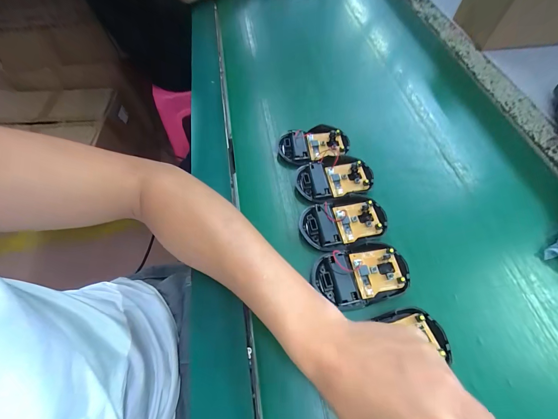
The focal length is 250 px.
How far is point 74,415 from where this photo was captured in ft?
0.688

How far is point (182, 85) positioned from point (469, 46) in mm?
899

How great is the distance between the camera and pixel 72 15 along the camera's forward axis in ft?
2.795

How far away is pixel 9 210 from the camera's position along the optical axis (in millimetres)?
186

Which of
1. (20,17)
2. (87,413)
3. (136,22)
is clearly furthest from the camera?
(20,17)

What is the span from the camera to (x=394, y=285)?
9.93 inches

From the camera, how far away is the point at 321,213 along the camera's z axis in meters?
0.288

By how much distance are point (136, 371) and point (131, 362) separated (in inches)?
0.50

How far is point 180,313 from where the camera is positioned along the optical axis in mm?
404

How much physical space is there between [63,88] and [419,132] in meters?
1.358

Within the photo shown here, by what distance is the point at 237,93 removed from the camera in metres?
1.042

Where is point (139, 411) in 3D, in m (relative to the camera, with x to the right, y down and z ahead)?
(-0.164, 0.236, 0.296)

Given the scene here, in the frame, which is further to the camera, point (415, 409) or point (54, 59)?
point (54, 59)

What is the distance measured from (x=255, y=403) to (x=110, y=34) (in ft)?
3.733

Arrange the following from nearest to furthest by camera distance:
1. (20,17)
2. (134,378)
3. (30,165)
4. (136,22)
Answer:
(30,165)
(134,378)
(136,22)
(20,17)

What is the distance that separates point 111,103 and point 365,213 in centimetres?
120.7

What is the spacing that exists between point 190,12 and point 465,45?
0.575 m

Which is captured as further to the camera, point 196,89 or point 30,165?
point 196,89

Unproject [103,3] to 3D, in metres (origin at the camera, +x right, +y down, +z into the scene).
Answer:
(-0.546, -0.640, 0.789)

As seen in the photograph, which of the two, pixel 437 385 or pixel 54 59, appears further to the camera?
pixel 54 59

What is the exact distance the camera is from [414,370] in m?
0.157

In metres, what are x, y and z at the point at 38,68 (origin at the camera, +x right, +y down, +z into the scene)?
(-0.961, -0.563, 1.013)

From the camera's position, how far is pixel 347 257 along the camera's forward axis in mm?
273
